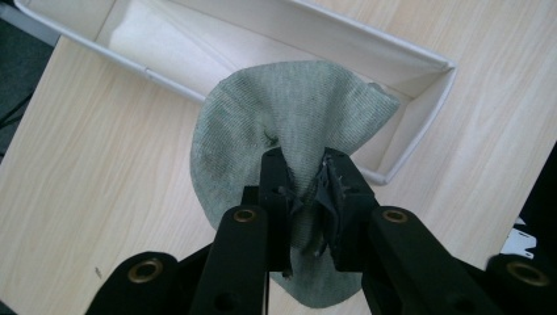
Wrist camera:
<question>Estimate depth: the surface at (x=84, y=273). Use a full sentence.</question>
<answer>From the viewpoint of this photo, the surface at (x=84, y=273) is 36.5 cm away.</answer>
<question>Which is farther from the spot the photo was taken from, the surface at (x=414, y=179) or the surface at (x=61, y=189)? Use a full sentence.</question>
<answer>Comparing the surface at (x=61, y=189) and the surface at (x=414, y=179), the more distant object is the surface at (x=61, y=189).</answer>
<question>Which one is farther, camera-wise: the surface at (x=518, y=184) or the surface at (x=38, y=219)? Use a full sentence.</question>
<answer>Of the surface at (x=518, y=184) and the surface at (x=38, y=219), the one sitting further away is the surface at (x=38, y=219).</answer>
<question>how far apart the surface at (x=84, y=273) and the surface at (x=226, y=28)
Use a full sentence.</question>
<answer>The surface at (x=84, y=273) and the surface at (x=226, y=28) sit about 35.9 cm from each other.</answer>
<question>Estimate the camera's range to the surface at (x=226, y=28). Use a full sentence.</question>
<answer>The surface at (x=226, y=28) sits 33.8 cm from the camera.</answer>
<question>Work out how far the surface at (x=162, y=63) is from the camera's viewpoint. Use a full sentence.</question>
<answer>The distance between the lens and the surface at (x=162, y=63) is 35.4 cm.</answer>
